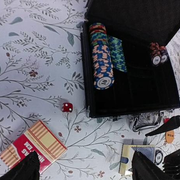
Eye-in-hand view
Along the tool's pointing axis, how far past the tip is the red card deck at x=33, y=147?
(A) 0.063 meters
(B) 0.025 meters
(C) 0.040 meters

(A)

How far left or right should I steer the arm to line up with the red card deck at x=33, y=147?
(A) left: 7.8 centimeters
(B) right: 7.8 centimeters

(A)

